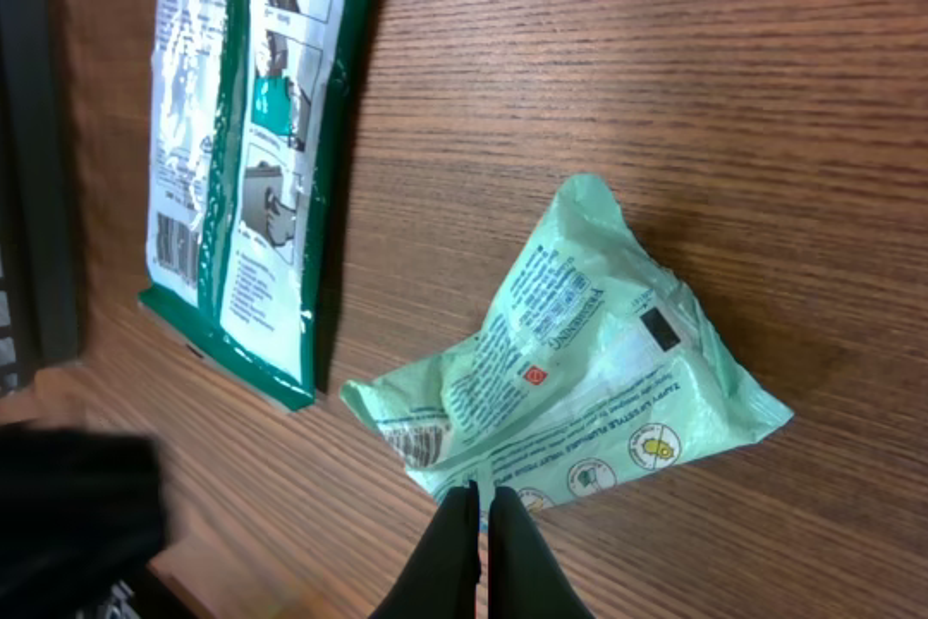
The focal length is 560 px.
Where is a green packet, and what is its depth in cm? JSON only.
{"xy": [597, 392], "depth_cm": 14.6}
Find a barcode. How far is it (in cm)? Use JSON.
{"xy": [176, 239], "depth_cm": 28.7}
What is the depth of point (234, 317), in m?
0.273
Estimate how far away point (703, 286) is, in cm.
15.3
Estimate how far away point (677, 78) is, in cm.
14.7
